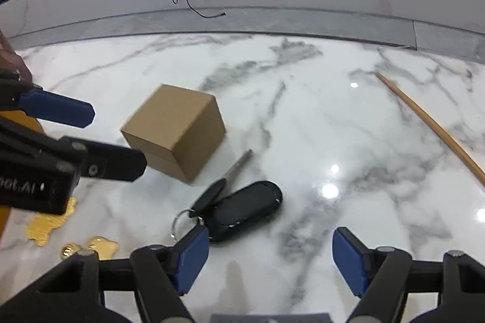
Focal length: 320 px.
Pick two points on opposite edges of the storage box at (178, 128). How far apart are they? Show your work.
True size ≈ 7.0 cm
Edge pixels: (146, 100), (210, 156)
Size in the image = sqrt((210 - 146)^2 + (156 - 100)^2) = 85 px
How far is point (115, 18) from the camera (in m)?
1.42
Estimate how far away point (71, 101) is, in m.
0.18
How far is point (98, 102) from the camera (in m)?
0.34
